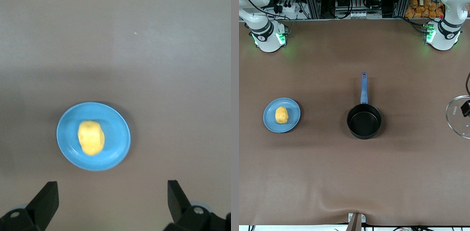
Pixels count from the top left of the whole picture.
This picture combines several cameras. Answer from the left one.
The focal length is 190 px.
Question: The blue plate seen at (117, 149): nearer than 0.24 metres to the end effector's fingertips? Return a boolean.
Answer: False

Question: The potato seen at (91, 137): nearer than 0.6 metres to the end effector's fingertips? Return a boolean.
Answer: True

